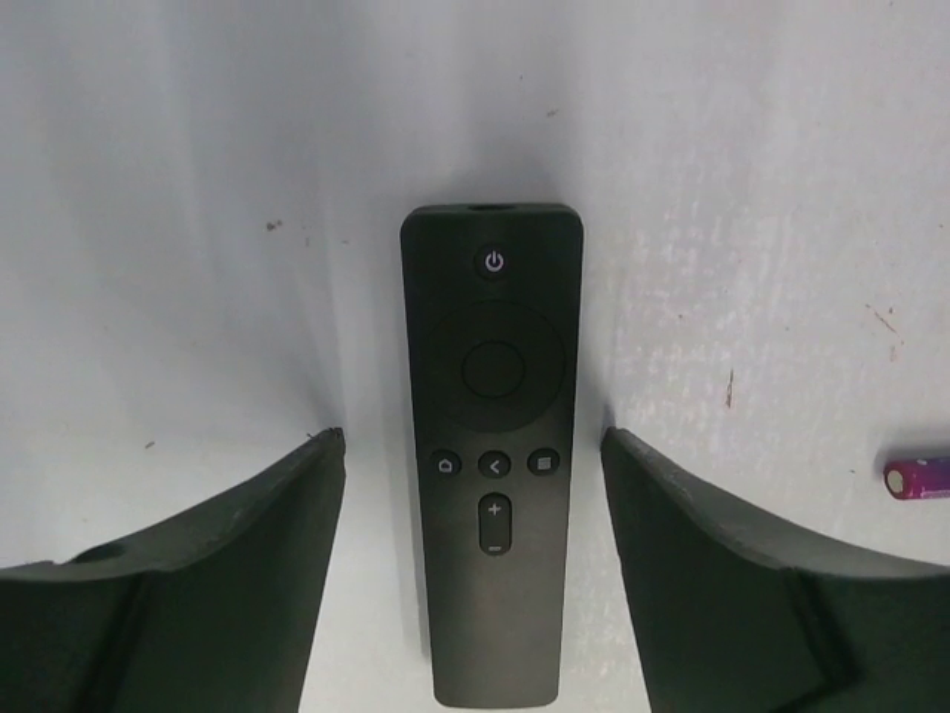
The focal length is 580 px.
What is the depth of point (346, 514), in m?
0.16
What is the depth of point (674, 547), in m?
0.10
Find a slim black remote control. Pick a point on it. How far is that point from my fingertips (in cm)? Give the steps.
Where the fingertips would meet: at (473, 430), depth ≈ 14.9 cm
Slim black remote control: at (490, 271), depth ≈ 12.2 cm
Forward = object depth − fingertip depth = 12.2 − 14.9 = -2.7 cm
Right of the fingertips ≈ 0.4 cm
Down from the fingertips ≈ -3.7 cm
Total distance = √(forward² + right² + down²) = √((-2.7)² + 0.4² + (-3.7)²) = 4.6 cm
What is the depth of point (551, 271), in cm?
12.2
